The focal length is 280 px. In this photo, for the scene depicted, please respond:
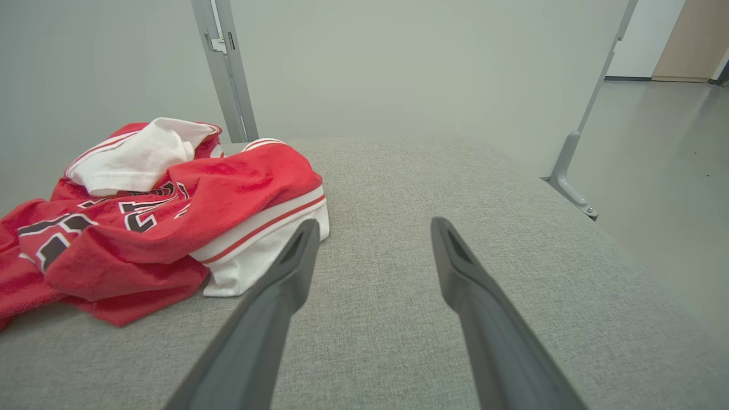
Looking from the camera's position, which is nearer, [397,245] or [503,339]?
[503,339]

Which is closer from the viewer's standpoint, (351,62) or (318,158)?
(318,158)

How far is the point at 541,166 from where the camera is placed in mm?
940

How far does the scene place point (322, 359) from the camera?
176 millimetres

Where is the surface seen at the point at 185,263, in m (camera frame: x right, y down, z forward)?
(-0.124, 0.041, 0.194)

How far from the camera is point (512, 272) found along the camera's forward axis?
9.20 inches

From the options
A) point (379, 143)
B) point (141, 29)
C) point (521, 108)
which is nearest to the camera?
point (379, 143)

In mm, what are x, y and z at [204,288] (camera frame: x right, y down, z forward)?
(-120, 64, 210)

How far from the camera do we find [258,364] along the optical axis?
0.197ft

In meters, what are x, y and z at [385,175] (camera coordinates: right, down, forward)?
(0.028, -0.037, 0.355)

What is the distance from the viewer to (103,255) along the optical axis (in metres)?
0.166

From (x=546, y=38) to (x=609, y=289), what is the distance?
0.746 meters

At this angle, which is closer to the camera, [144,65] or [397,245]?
[397,245]

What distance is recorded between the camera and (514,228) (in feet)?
0.919

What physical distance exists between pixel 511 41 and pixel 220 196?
80.7 cm

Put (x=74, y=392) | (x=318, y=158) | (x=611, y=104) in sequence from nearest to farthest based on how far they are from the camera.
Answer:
(x=74, y=392)
(x=318, y=158)
(x=611, y=104)

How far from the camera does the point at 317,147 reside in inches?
17.19

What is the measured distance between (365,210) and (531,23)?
2.409 feet

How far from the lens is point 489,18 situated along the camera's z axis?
66.5cm

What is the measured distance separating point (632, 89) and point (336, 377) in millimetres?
4218

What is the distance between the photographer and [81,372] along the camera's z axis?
0.163 meters

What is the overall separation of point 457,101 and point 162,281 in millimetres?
788

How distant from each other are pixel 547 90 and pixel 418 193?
727mm
